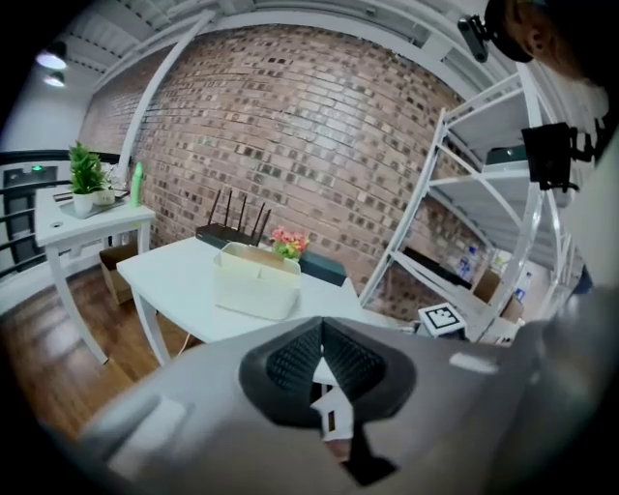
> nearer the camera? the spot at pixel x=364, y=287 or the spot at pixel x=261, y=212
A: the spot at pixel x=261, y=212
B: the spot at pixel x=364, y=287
A
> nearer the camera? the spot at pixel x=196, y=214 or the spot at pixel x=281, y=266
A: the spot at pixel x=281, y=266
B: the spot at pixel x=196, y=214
A
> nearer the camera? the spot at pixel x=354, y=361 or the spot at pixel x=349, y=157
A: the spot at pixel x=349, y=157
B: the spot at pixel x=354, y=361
B
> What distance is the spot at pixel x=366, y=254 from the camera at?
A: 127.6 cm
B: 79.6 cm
B
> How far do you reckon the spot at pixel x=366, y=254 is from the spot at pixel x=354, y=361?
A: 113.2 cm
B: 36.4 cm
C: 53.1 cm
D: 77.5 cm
D
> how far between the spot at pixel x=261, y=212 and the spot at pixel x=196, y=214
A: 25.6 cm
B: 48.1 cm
B
